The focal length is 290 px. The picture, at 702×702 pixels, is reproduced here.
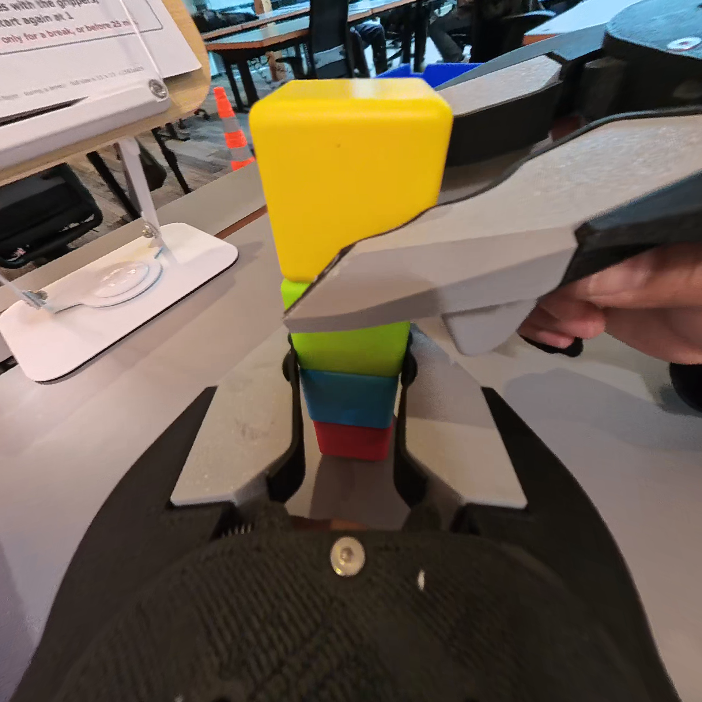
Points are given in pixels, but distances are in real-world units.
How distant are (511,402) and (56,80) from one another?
1.220 feet

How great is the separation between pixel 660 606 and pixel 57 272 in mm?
595

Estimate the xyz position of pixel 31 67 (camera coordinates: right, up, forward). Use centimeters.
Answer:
(-20.5, 18.2, 19.0)

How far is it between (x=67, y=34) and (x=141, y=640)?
1.121 ft

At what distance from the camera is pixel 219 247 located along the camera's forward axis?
1.166 ft

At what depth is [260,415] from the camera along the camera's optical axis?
0.082m

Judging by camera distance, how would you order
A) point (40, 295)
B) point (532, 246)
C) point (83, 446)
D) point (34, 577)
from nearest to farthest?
1. point (532, 246)
2. point (34, 577)
3. point (83, 446)
4. point (40, 295)

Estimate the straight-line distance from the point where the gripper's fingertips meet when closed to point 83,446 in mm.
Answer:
218

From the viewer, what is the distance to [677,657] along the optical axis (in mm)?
119

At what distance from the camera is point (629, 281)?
0.076 meters

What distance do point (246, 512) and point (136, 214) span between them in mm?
2682

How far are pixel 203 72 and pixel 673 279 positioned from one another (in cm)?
36.3

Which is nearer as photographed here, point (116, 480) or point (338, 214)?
point (338, 214)

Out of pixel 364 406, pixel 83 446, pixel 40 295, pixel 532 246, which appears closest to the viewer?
pixel 532 246

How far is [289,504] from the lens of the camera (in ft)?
0.564

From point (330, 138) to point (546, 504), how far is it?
3.48 inches

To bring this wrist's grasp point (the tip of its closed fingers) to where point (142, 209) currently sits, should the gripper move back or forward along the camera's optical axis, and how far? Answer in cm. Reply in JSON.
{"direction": "forward", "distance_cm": 18.5}

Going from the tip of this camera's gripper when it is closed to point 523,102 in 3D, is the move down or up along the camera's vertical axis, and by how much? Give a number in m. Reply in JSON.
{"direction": "up", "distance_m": 0.059}

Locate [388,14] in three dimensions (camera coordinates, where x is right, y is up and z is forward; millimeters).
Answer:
(447, 3977, 3480)

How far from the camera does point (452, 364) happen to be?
0.103m

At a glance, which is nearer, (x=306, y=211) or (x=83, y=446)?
(x=306, y=211)

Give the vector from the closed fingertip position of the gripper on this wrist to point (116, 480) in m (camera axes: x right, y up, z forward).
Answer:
(-0.154, -0.100, 0.041)

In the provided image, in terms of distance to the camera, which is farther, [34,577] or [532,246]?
[34,577]

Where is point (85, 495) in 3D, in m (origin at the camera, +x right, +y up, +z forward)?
(-0.171, -0.093, 0.189)

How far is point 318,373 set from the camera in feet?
0.386

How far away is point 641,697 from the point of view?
3.9 cm

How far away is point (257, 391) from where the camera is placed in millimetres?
90
